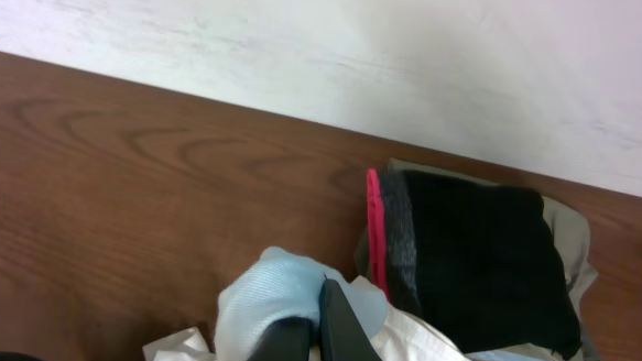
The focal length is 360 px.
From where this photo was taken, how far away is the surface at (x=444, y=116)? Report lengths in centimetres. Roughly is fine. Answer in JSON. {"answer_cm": 51}
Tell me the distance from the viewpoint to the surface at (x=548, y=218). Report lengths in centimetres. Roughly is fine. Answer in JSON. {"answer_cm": 50}
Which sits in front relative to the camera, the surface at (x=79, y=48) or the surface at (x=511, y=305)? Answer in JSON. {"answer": "surface at (x=511, y=305)"}
